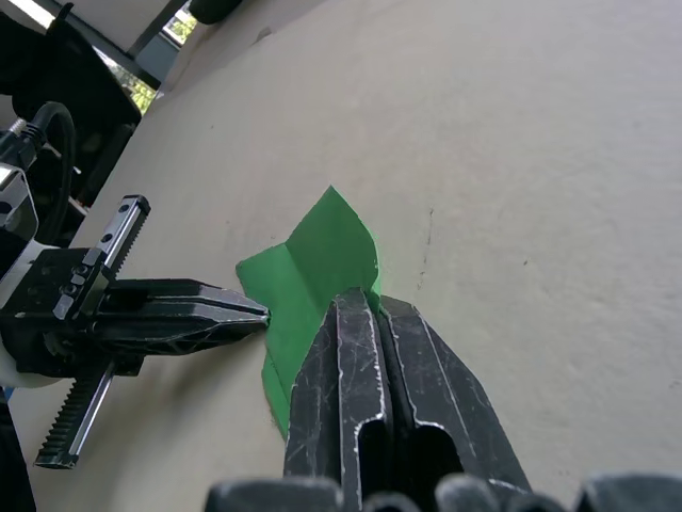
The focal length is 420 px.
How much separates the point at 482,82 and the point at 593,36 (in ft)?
0.123

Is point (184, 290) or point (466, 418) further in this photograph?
point (184, 290)

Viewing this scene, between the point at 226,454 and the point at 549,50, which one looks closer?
the point at 549,50

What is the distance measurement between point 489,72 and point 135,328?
0.574 ft

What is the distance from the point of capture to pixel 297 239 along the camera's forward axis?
0.189 metres

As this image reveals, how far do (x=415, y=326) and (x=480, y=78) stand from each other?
0.120 meters

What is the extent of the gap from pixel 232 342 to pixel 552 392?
13.3cm

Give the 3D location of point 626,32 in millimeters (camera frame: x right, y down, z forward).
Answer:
(85, -66, 123)

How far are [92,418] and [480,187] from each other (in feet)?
0.587

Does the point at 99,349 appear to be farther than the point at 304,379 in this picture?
Yes

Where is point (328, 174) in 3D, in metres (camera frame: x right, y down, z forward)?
(-0.006, -0.038, 0.201)

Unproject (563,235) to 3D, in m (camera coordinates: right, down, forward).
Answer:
(0.058, -0.005, 0.109)

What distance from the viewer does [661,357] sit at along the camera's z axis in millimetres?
84

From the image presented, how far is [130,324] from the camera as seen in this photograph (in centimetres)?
17.6

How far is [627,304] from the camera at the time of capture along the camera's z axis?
0.092 m

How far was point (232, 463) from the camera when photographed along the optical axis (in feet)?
0.521

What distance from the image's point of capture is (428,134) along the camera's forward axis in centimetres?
16.4

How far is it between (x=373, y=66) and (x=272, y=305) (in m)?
0.132

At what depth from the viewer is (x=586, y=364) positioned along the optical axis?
0.093m

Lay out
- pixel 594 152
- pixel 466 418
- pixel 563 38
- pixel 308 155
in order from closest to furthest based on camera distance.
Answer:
pixel 466 418 < pixel 594 152 < pixel 563 38 < pixel 308 155

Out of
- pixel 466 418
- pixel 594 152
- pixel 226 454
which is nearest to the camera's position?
pixel 466 418

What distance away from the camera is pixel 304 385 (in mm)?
66

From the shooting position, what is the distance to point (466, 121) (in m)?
0.153
